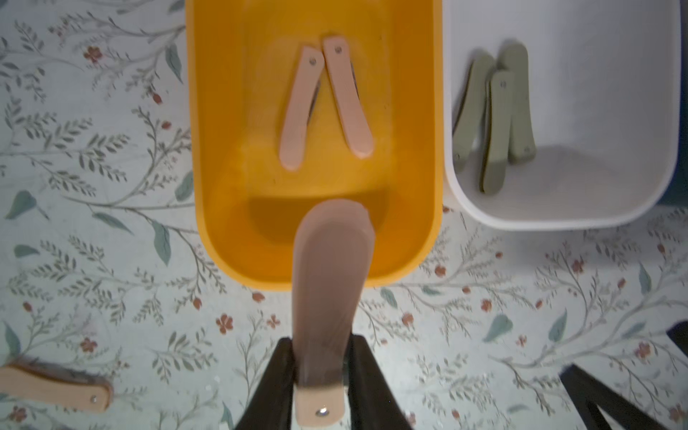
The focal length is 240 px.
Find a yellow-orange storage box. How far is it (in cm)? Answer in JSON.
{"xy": [208, 223], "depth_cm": 15.9}
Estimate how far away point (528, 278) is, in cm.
23.1
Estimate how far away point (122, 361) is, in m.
0.226
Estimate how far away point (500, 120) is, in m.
0.207
